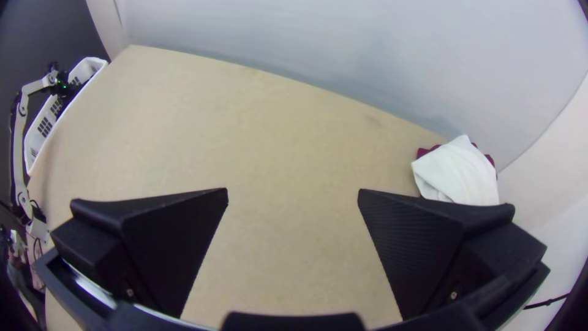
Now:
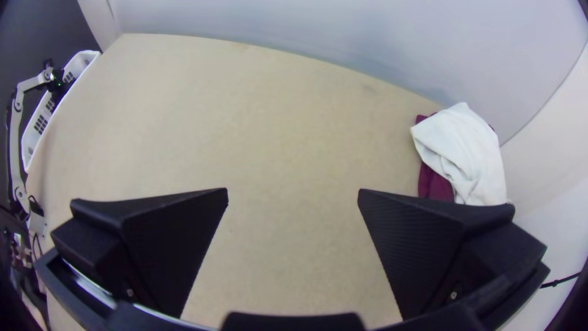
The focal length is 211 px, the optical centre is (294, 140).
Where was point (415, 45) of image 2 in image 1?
[420, 75]
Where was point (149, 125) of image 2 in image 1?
[155, 146]
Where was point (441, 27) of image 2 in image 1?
[447, 58]
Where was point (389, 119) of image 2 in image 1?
[391, 152]
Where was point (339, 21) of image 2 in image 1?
[346, 49]
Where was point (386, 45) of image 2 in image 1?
[392, 75]
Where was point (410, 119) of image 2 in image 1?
[411, 152]
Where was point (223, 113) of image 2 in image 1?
[229, 140]
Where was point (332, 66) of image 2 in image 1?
[338, 96]
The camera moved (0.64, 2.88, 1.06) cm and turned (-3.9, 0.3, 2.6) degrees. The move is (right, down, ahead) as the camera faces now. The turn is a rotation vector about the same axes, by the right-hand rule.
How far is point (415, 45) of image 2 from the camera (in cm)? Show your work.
Same point in image 1: (420, 75)
Lens distortion: too large to triangulate
Depth: about 42.3 cm
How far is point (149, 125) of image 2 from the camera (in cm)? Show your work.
Same point in image 1: (155, 146)
Lens distortion: too large to triangulate
Depth: about 33.8 cm
